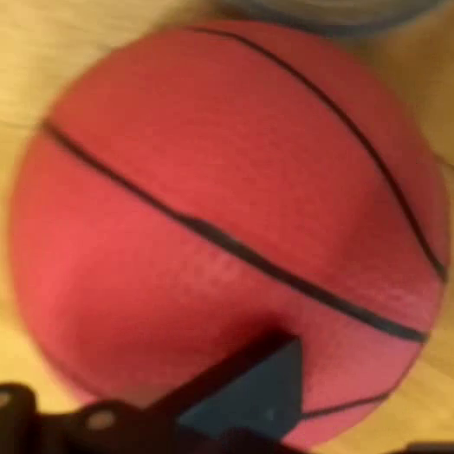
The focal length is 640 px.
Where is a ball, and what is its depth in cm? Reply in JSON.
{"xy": [230, 196], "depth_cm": 14.0}
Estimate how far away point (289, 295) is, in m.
0.144
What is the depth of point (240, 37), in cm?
15.8
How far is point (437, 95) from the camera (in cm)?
22.4
